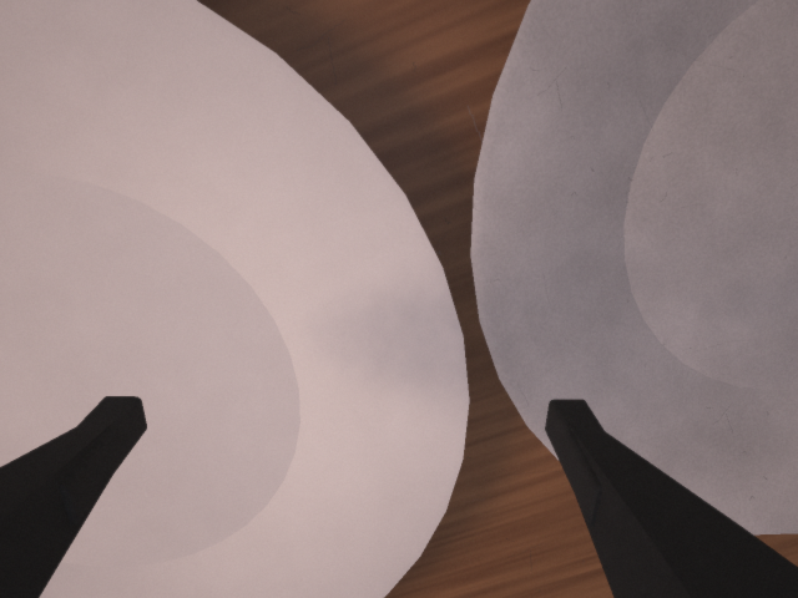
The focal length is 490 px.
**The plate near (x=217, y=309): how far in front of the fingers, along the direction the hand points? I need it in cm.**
4.0 cm

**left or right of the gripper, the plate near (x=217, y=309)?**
left

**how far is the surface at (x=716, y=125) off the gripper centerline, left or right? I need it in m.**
right by 0.102 m

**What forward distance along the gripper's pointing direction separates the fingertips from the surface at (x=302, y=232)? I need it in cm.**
3.4 cm

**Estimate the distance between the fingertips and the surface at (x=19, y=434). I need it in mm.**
128 mm

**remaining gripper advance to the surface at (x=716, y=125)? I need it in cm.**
4.3 cm

